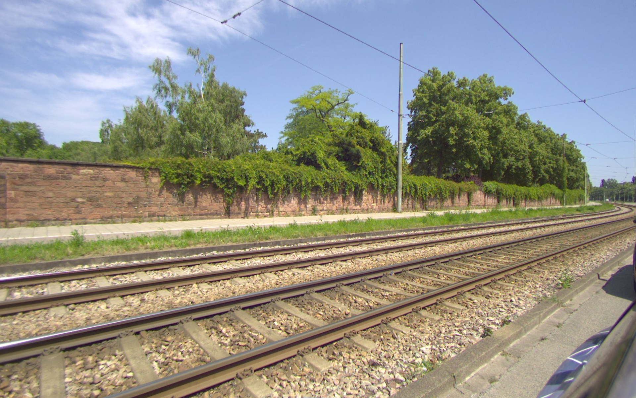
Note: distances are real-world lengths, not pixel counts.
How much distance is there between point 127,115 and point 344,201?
3068 cm

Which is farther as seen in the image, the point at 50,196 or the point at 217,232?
the point at 50,196

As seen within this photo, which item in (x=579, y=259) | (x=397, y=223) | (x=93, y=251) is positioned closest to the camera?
(x=93, y=251)

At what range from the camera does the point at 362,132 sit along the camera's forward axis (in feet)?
71.6

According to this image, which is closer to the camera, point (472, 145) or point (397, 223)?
point (397, 223)

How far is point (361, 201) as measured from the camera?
2121 cm

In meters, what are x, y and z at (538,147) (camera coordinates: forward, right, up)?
(49.47, 33.80, 6.86)

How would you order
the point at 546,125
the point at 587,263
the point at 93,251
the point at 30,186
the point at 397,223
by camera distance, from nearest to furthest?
1. the point at 93,251
2. the point at 587,263
3. the point at 30,186
4. the point at 397,223
5. the point at 546,125

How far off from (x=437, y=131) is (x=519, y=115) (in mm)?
26567

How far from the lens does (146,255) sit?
23.7 ft

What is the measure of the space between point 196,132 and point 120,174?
16701 mm

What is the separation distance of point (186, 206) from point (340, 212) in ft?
30.4

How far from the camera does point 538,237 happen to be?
12.4 m

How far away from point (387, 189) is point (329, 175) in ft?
18.9

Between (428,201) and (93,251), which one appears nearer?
(93,251)

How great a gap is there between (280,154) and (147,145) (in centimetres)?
2570

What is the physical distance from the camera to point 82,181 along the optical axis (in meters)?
11.4

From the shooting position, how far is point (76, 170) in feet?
37.0

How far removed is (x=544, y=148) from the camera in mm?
49959

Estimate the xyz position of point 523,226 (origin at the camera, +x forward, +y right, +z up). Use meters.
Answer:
(18.14, 11.58, -1.63)

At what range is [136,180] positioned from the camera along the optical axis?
1246 centimetres

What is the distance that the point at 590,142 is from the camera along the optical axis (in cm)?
2590

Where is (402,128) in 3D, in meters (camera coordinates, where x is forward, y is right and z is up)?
(23.27, 6.30, 4.50)
